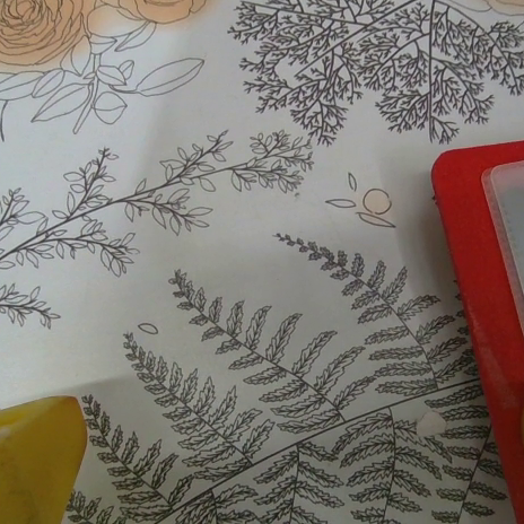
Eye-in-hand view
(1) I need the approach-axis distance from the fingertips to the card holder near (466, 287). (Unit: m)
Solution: Around 0.019 meters to go.
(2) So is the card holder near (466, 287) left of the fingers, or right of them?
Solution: Right, that's it.
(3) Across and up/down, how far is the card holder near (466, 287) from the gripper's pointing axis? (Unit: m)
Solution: You'd move 0.038 meters to the right and 0.020 meters up.
